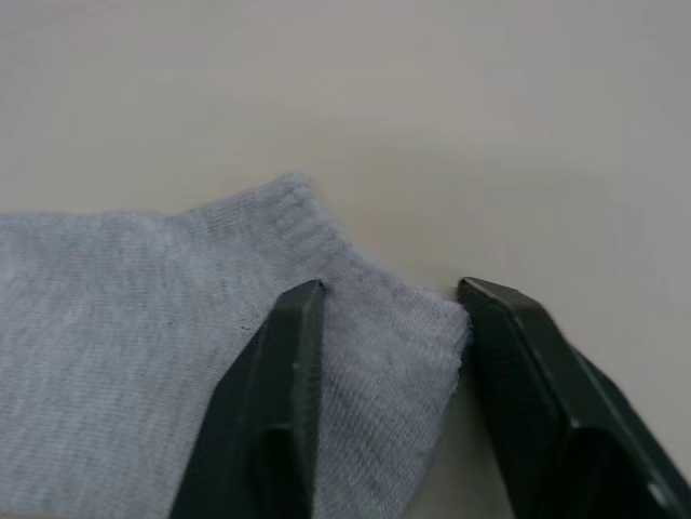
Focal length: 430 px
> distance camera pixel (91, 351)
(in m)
0.090 metres
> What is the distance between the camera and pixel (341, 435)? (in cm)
8.1 centimetres
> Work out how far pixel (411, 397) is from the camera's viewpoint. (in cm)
8.1 centimetres
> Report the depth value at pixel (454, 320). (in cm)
8.7 centimetres
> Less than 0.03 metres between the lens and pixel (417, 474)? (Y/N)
N
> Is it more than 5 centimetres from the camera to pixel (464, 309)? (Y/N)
Y
